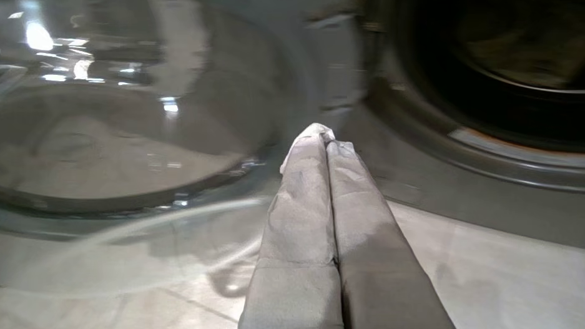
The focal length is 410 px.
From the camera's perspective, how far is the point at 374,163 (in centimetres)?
76.8

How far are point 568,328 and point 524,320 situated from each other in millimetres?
79

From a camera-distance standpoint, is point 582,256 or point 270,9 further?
point 582,256

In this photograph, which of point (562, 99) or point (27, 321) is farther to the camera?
point (27, 321)

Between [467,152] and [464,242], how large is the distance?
0.315 metres

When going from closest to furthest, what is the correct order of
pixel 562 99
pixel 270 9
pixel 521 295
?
pixel 270 9 < pixel 562 99 < pixel 521 295

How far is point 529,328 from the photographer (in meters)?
0.805

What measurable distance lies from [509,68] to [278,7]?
437 mm

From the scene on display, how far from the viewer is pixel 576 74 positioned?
23.42 inches

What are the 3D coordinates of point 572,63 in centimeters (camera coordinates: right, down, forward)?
(41.0, -14.8, 60.0)

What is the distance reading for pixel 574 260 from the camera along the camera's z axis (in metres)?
0.837

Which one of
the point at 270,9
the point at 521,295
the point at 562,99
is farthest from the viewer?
the point at 521,295

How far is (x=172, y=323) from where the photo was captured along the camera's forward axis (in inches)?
37.41

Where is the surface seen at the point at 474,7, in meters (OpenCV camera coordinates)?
(0.265, -0.229, 0.599)

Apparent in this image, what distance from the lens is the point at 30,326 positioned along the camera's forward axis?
39.85 inches

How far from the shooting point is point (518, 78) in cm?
61.8

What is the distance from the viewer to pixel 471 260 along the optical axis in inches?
34.36

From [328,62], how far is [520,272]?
692mm

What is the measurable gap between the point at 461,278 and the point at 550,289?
171mm

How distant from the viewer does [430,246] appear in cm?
90.0

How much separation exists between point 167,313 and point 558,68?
3.036ft

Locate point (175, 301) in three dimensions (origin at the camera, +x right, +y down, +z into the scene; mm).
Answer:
(-282, 331, 969)

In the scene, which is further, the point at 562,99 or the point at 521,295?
the point at 521,295
